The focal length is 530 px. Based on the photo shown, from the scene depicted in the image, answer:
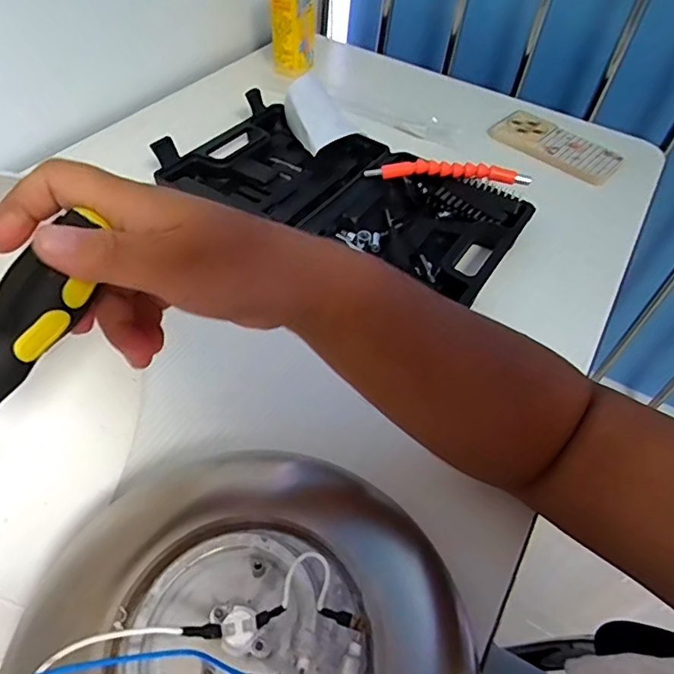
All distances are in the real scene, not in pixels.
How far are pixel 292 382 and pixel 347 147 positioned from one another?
0.352 meters

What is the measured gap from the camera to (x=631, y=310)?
1059mm

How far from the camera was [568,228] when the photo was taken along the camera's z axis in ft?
2.765

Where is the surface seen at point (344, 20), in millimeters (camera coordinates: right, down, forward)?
(14, -602, 1012)

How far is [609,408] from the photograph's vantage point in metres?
0.317

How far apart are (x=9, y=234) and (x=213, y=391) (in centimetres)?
18.9

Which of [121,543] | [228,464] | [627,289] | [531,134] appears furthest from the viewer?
[627,289]

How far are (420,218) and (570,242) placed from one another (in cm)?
43.3

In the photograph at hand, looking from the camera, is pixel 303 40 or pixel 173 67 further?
pixel 173 67

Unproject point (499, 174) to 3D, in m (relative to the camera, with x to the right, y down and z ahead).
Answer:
(0.169, -0.169, 0.555)

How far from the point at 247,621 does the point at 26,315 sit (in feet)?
0.518

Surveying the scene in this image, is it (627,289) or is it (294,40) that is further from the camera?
(627,289)

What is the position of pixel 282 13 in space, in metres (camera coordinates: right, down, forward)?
(-0.073, -0.433, 0.713)

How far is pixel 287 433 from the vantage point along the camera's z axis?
391 millimetres

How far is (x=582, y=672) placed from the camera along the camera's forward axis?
274 mm

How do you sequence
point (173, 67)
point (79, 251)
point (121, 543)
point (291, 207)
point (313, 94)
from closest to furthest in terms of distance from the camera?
1. point (79, 251)
2. point (121, 543)
3. point (291, 207)
4. point (313, 94)
5. point (173, 67)

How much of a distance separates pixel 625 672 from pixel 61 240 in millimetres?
306

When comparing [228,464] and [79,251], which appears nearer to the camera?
[79,251]

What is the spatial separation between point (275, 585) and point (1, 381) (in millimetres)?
151

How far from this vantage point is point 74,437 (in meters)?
0.358

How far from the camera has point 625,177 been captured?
724 millimetres

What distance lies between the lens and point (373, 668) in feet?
0.776

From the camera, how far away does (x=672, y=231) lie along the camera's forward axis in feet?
2.878
